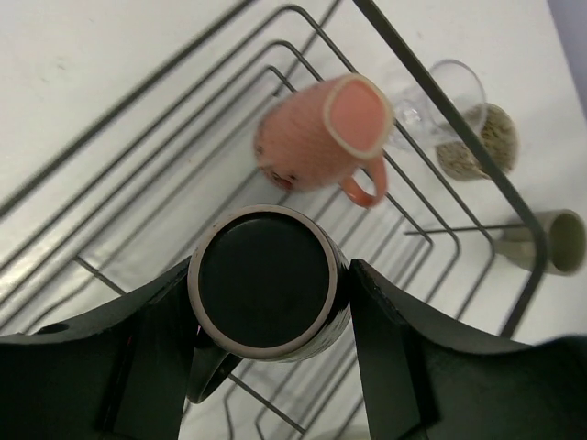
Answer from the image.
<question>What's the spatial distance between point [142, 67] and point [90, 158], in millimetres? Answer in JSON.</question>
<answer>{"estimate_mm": 76}</answer>
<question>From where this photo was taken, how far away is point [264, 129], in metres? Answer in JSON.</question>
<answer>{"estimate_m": 0.242}</answer>
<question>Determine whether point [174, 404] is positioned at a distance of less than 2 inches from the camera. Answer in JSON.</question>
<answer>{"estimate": false}</answer>
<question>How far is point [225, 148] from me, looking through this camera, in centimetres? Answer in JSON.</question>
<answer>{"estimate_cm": 27.9}</answer>
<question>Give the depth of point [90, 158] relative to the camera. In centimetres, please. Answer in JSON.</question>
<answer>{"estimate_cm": 24.4}</answer>
